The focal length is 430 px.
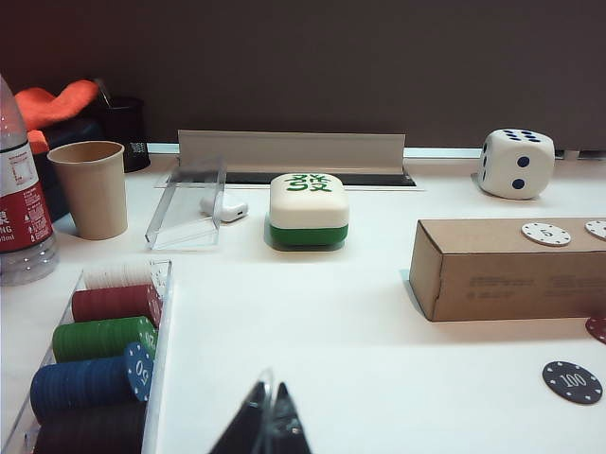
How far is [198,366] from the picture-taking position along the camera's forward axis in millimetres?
318

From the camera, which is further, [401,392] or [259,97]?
[259,97]

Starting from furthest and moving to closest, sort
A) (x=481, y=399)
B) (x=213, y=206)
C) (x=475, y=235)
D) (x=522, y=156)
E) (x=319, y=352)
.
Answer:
1. (x=522, y=156)
2. (x=213, y=206)
3. (x=475, y=235)
4. (x=319, y=352)
5. (x=481, y=399)

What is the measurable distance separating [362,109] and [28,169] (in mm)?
502

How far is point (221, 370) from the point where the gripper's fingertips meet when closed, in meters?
0.236

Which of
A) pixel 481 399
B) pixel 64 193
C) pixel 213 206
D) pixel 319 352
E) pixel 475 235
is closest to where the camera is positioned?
pixel 481 399

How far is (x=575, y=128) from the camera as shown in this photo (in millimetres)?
751

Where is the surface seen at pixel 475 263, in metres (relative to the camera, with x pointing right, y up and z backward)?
(0.132, -0.028, -0.347)

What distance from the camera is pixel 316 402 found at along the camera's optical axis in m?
0.291

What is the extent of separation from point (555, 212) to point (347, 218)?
31.5 centimetres

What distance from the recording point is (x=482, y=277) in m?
0.353

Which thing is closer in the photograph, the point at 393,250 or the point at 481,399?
the point at 481,399

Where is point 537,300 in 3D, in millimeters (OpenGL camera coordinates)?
(192, -61, -367)

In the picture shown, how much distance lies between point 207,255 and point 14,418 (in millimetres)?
219

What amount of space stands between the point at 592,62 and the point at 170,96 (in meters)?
0.684

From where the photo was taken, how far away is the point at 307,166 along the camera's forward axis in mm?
717

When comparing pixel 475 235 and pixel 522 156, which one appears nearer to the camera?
pixel 475 235

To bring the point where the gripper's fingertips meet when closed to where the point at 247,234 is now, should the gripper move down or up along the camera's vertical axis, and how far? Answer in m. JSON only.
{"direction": "up", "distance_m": 0.031}

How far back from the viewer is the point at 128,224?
20.35 inches

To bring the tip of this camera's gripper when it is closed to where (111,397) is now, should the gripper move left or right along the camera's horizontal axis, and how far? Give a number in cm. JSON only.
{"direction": "left", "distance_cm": 10.7}

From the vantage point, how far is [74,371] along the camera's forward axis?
25.9cm

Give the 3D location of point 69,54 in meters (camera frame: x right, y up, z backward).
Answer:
(-0.372, 0.268, -0.664)

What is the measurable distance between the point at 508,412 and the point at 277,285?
0.709ft

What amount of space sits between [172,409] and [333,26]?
22.82 inches

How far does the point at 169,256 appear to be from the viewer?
454 mm

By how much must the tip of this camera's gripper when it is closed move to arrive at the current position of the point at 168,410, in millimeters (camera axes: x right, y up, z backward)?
(-84, -82, -188)

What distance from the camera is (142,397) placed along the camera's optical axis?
25.8 centimetres
